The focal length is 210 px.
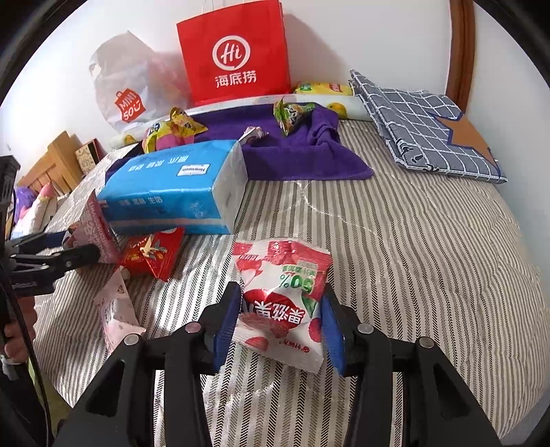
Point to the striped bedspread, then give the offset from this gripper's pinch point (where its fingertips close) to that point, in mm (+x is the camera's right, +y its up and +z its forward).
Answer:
(413, 241), offset (119, 30, 34)

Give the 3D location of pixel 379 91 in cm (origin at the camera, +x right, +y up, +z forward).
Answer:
(18.1, 25.8, 29.0)

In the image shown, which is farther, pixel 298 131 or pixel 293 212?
pixel 298 131

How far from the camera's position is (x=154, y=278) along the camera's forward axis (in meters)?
0.16

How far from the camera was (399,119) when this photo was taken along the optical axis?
25.2 cm

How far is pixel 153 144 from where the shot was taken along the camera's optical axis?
252 millimetres

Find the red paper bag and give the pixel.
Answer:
[237, 52]

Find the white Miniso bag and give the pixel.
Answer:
(120, 89)

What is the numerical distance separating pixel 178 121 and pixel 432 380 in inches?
17.63

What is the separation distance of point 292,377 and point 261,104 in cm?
40.8

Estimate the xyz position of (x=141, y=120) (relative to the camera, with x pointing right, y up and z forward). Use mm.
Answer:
(-343, 282, 389)

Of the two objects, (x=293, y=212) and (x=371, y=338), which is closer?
(x=371, y=338)

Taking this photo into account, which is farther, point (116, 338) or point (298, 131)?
point (298, 131)

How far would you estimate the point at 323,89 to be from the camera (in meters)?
0.38

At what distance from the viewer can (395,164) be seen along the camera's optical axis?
245 mm

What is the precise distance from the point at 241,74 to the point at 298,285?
444mm

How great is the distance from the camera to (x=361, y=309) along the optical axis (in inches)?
5.12

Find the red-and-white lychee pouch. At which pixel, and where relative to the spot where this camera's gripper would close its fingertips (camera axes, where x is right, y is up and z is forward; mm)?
[282,292], offset (0, 9, -31)

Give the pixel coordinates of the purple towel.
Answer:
(303,155)

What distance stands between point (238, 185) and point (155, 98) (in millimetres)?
401

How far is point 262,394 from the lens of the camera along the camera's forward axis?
10.0 centimetres

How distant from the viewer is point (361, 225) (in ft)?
0.59
